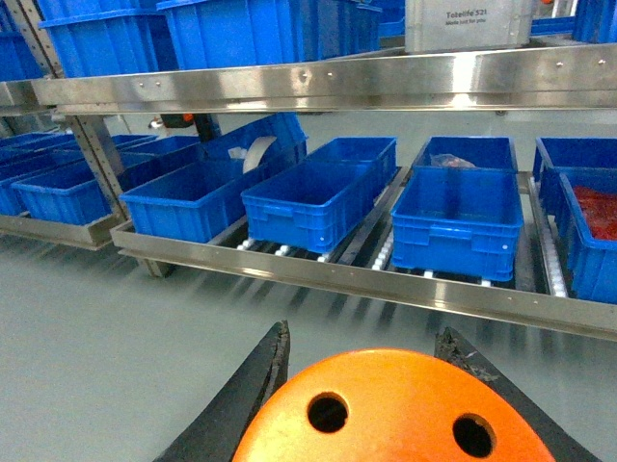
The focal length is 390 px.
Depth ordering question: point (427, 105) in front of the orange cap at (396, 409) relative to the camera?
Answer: no
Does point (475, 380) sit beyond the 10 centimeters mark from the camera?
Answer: no
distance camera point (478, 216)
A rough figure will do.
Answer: Somewhere near 137 centimeters.
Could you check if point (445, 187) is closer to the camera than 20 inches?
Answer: no
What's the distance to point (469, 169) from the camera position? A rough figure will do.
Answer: About 132 centimeters from the camera.
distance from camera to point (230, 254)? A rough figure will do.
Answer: Estimated at 127 centimeters.
